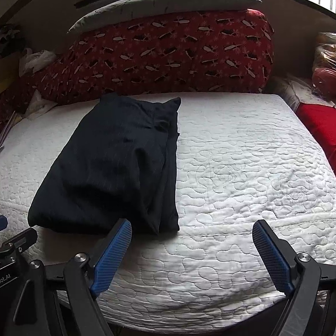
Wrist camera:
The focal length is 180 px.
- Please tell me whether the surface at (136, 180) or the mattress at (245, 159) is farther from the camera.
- the mattress at (245, 159)
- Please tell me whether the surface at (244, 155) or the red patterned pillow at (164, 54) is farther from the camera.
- the red patterned pillow at (164, 54)
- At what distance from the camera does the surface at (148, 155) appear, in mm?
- 212 mm
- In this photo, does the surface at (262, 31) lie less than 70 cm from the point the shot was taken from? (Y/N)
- Y
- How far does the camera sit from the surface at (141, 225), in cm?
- 17.9 cm
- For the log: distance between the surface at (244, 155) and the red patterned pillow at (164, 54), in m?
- 0.447 m
